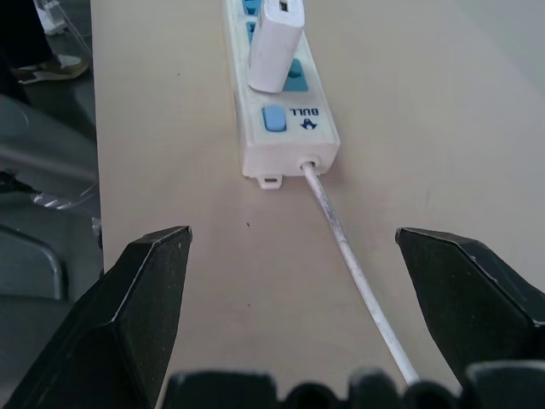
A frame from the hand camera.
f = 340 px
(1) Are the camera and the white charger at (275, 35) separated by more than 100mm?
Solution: yes
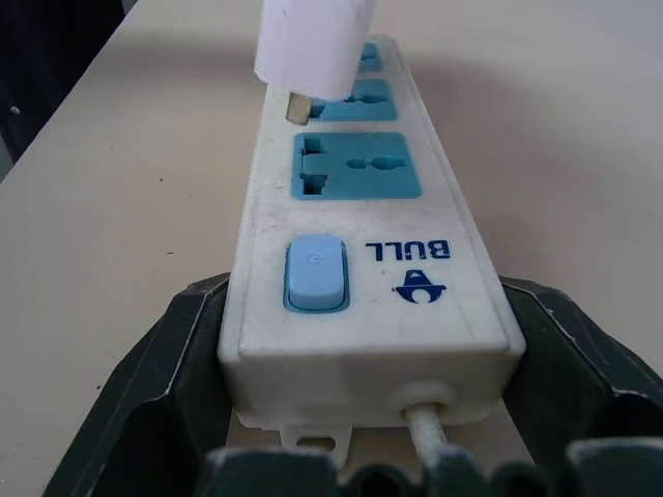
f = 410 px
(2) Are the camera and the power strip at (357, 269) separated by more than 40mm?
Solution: yes
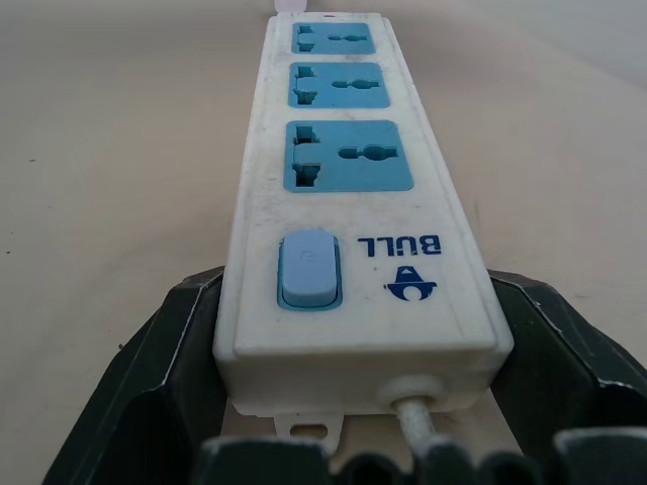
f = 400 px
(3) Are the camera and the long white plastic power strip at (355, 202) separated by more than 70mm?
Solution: yes
